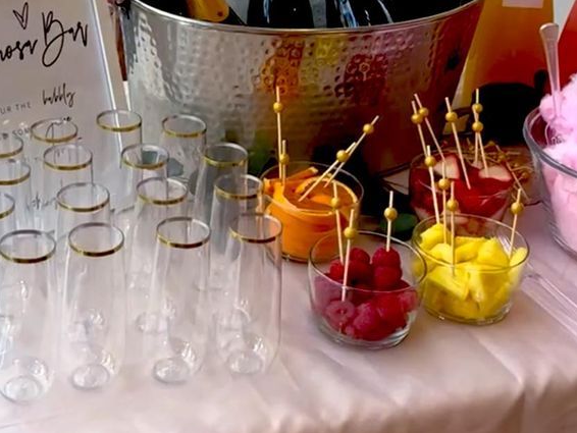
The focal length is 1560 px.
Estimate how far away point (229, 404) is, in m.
1.33
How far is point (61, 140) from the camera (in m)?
1.50
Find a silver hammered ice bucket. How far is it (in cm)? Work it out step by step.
Location: (305, 56)
Edges: (128, 72), (469, 44)
Size in pixels = sqrt((469 - 128)**2 + (72 - 44)**2) = 342 px
Actual size ~ 34.1 cm
Depth = focal length * actual size / size in pixels = 1560 * 34.1 / 342 = 155.5 cm
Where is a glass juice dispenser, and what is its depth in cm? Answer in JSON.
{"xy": [517, 9], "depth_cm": 175.3}
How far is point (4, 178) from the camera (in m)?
1.44
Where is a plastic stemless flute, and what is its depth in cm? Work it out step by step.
Location: (24, 316)
Edges: (20, 400), (28, 229)
Size in pixels = sqrt((28 - 20)**2 + (400 - 229)**2) = 171 px
Actual size ~ 14.8 cm
Depth = focal length * actual size / size in pixels = 1560 * 14.8 / 171 = 135.0 cm
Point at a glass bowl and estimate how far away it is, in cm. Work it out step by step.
Location: (365, 290)
Edges: (310, 256), (412, 322)
Size in pixels = sqrt((412 - 310)**2 + (322 - 256)**2) = 121 px
Actual size ~ 10.7 cm
Depth = focal length * actual size / size in pixels = 1560 * 10.7 / 121 = 138.0 cm
